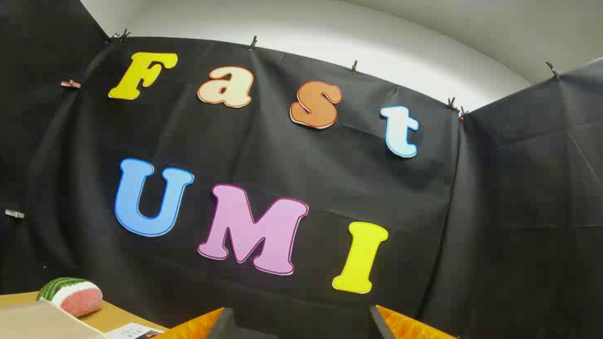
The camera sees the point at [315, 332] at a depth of 86.3 cm.
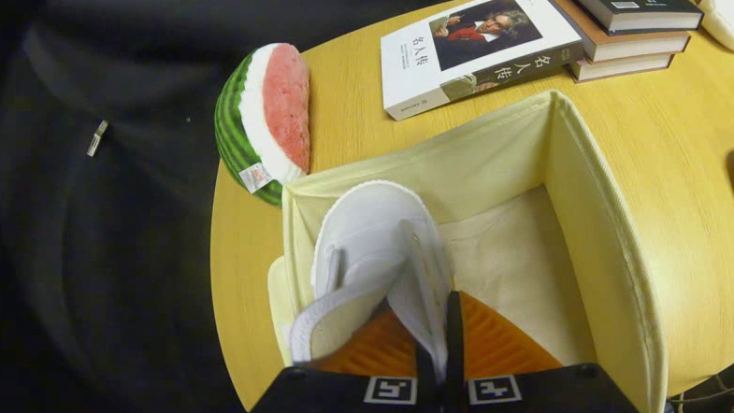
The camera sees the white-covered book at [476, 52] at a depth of 31.1 cm.
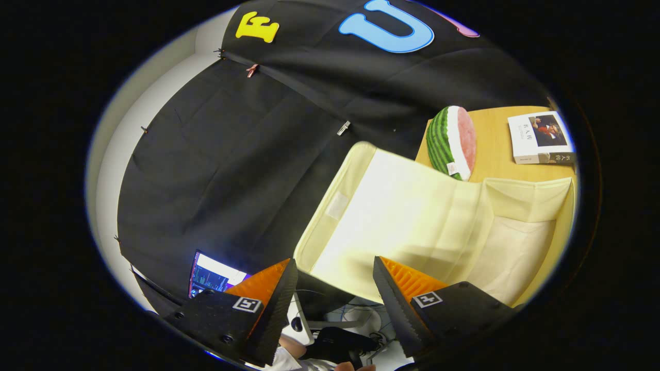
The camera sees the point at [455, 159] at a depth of 38.0 cm.
